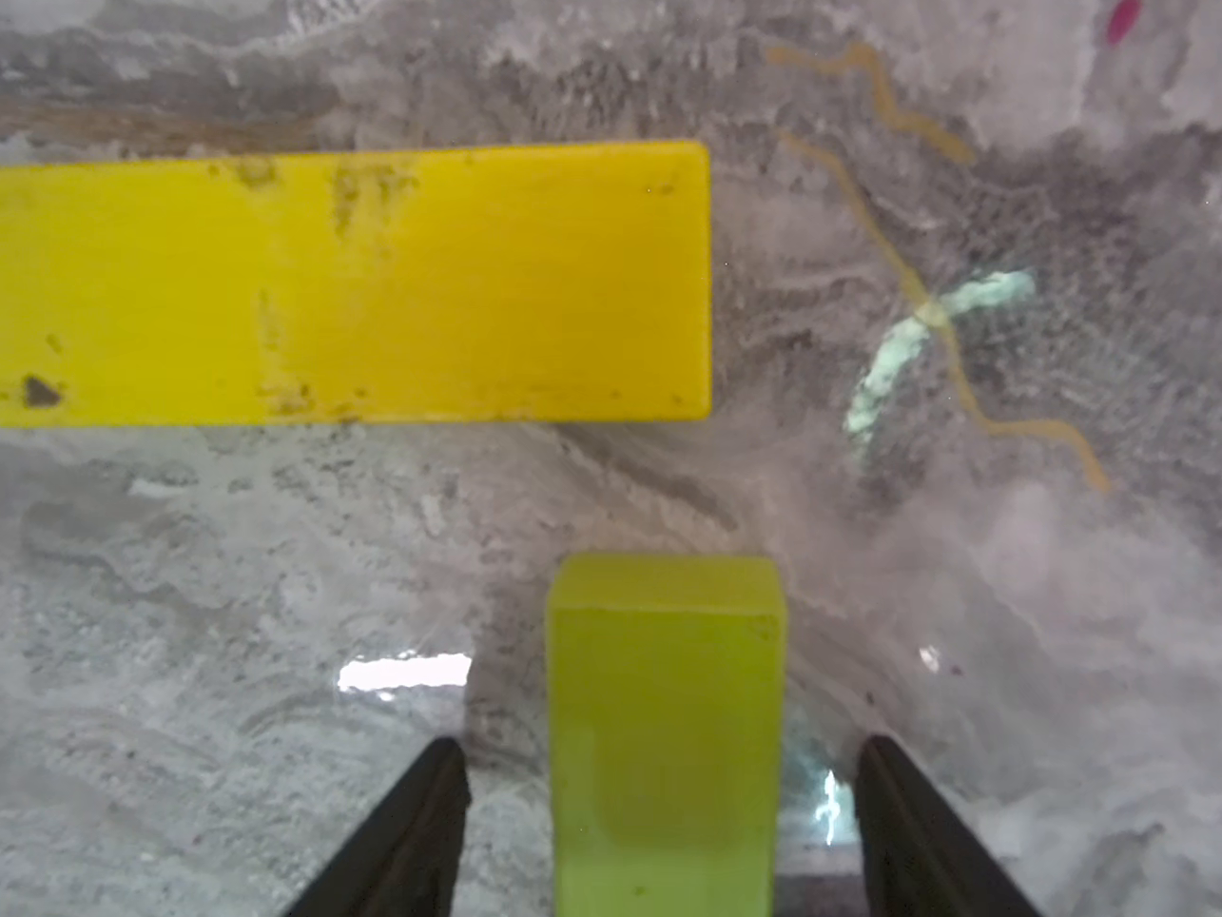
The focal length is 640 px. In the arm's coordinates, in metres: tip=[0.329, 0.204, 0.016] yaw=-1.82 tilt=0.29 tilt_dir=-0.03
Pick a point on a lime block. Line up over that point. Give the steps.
Lime block: at (665, 662)
Spot straight below the gripper: (658, 777)
Error right in the picture ≈ 0.002 m
Error up in the picture ≈ 0.025 m
Picture right, in the arm's axes = (cos(yaw), sin(yaw)) = (cos(-1.82), sin(-1.82)) = (-0.247, -0.969)
Picture up, in the arm's axes = (-sin(yaw), cos(yaw)) = (0.969, -0.247)
Move = error right × picture right + error up × picture up = 0.002 × (-0.247, -0.969) + 0.025 × (0.969, -0.247) = (0.024, -0.008) m
Goal = tip + move = (0.329, 0.204) + (0.024, -0.008) = (0.353, 0.196) m
Length of the move = √(0.024² + (-0.008)²) = 0.025 m
Lined up to begin with (within 0.02 m)? 0.025 ≥ 0.02, so no
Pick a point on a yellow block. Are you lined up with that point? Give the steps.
Yellow block: at (332, 282)
Spot straight below the gripper: (658, 777)
Error right in the picture ≈ -0.036 m
Error up in the picture ≈ 0.067 m
Picture right, in the arm's axes = (cos(yaw), sin(yaw)) = (cos(-1.82), sin(-1.82)) = (-0.247, -0.969)
Picture up, in the arm's axes = (-sin(yaw), cos(yaw)) = (0.969, -0.247)
Move = error right × picture right + error up × picture up = -0.036 × (-0.247, -0.969) + 0.067 × (0.969, -0.247) = (0.074, 0.018) m
Goal = tip + move = (0.329, 0.204) + (0.074, 0.018) = (0.403, 0.222) m
Length of the move = √(0.074² + 0.018²) = 0.076 m
Lined up (within 0.02 m)? 0.076 ≥ 0.02, so no
